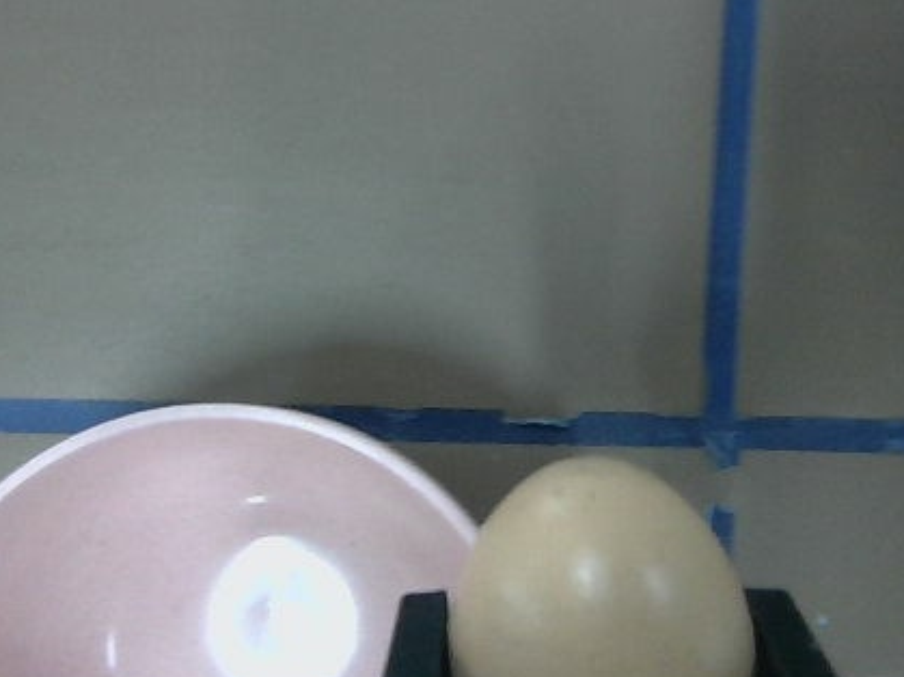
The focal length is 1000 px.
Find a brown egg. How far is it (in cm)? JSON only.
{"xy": [600, 615], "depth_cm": 13.1}
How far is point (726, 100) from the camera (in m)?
0.297
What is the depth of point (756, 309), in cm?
30.1
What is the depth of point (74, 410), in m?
0.301
